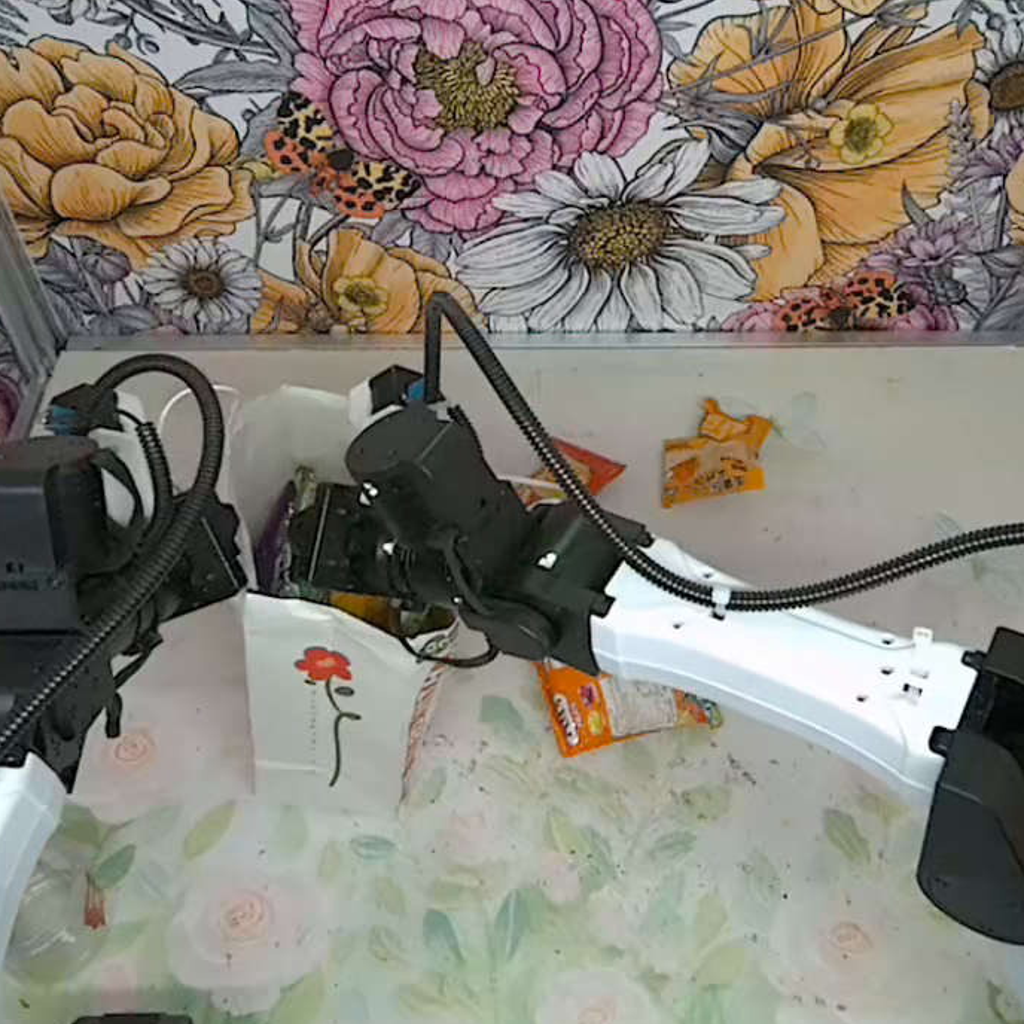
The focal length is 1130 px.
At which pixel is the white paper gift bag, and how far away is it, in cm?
(325, 704), 78.9 cm
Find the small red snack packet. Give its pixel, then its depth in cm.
(591, 474), 108.2 cm
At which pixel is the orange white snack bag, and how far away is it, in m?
(585, 707), 0.917 m
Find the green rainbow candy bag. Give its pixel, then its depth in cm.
(334, 560), 69.5 cm
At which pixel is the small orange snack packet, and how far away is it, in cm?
(725, 460), 109.4 cm
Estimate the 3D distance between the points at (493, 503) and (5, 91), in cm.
70.6
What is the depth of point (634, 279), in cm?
121.1
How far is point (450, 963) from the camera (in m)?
0.824
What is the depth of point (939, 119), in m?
1.065
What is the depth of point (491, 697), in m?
0.962
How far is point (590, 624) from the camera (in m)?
0.571
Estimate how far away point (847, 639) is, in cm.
53.8
